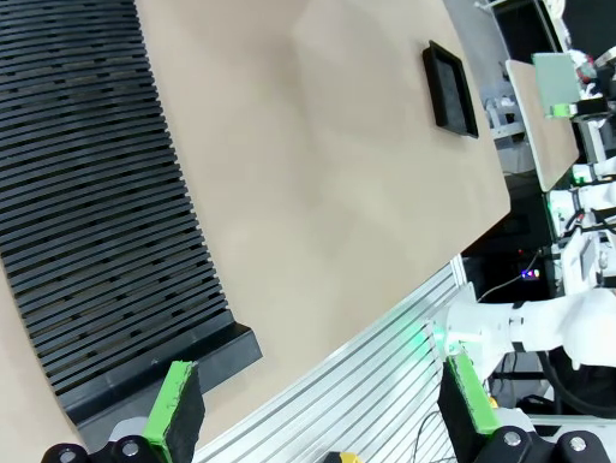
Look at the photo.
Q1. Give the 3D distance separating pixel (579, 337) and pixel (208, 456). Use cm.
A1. Roughly 70.6 cm in a straight line.

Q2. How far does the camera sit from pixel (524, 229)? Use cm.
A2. I'd estimate 189.2 cm.

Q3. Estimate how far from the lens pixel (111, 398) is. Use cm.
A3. 29.5 cm or so.

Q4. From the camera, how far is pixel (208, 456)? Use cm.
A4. Approximately 52.4 cm.

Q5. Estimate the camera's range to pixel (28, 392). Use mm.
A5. Approximately 264 mm.

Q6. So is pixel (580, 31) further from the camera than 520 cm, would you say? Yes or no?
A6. no

